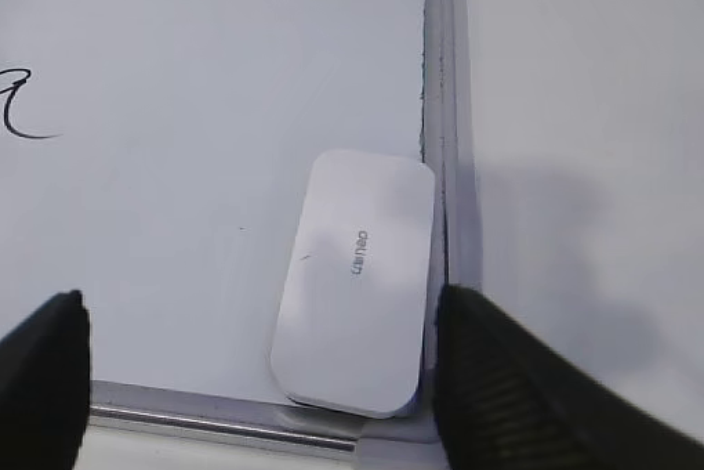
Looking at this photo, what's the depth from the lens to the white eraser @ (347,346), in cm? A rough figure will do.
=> 29 cm.
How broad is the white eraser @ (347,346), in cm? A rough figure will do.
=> 6 cm.
